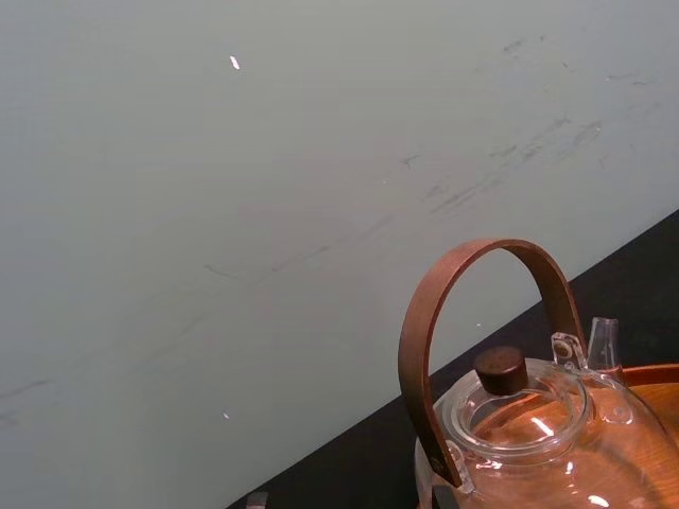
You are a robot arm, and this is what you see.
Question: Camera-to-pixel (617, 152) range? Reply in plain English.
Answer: The depth of pixel (617, 152) is 492 mm.

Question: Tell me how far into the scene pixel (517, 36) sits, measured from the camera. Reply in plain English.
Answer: Measured from the camera, pixel (517, 36) is 430 mm away.

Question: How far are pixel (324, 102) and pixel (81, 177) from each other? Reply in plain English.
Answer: The actual distance between pixel (324, 102) and pixel (81, 177) is close to 218 mm.

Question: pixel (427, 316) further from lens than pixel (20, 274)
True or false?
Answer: False.

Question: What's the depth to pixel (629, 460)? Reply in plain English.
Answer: The estimated depth of pixel (629, 460) from the camera is 187 mm.

